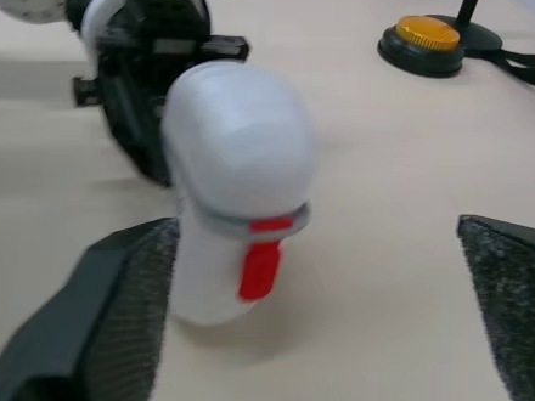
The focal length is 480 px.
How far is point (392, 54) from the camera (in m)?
0.442
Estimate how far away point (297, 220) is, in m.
0.152
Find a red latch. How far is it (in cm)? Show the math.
Position in the image: (263, 271)
Opposite edges: (242, 268), (277, 273)
Apparent size = sqrt((277 - 242)**2 + (273 - 268)**2) = 35 px
Actual size ~ 1.3 cm
Depth = focal length * actual size / apparent size = 480 * 1.3 / 35 = 17.8 cm
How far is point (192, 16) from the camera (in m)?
0.221
